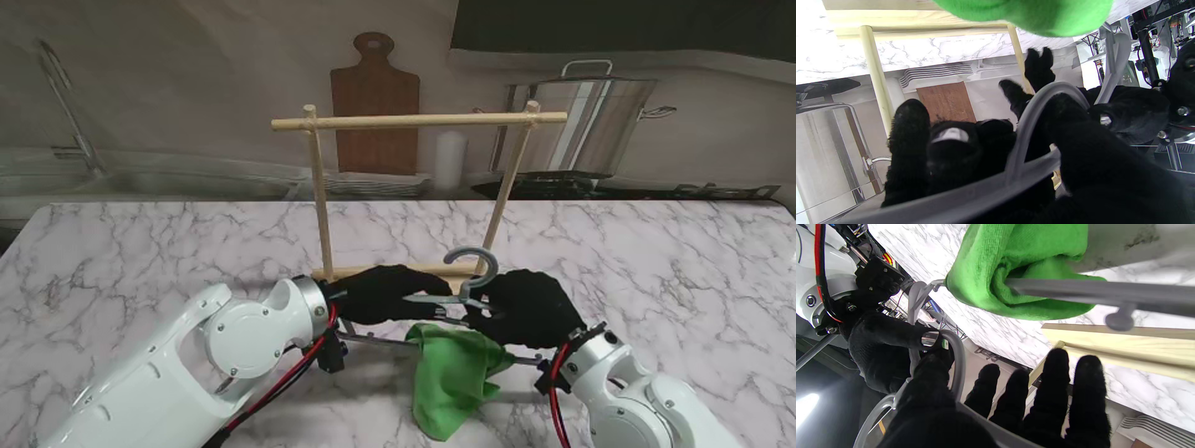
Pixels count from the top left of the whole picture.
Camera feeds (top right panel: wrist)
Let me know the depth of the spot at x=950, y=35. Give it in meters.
Close to 0.318 meters.

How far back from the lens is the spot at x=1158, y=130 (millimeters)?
I'd say 163 millimeters.

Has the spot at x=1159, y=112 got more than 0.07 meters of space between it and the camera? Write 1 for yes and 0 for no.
1

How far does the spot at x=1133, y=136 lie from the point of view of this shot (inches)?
That's 6.2 inches.

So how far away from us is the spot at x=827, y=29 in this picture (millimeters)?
I'd estimate 217 millimeters.

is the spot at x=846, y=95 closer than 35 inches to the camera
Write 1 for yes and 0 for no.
1

